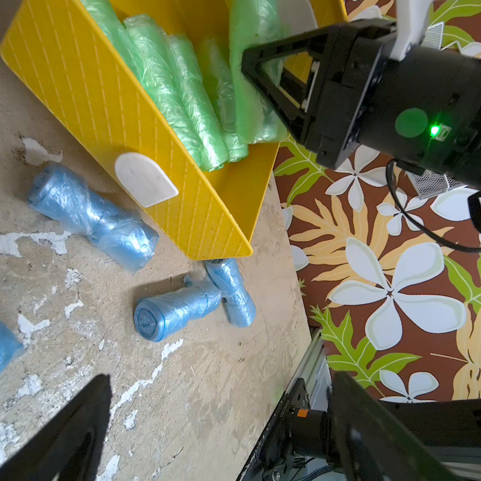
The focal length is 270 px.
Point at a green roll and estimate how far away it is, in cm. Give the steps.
Location: (213, 52)
Endpoints: (209, 37), (235, 161)
Size in the image = √((235 - 209)² + (161 - 37)²) = 127 px
Real size ≈ 11.4 cm
Depth = focal length × real size / size in the image = 270 × 11.4 / 127 = 24.2 cm
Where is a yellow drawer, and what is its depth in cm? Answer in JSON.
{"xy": [57, 52], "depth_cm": 13.5}
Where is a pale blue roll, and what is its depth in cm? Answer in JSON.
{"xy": [60, 196], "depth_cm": 19.1}
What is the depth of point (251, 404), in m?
0.399
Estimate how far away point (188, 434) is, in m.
0.289
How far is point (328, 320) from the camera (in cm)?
72.1
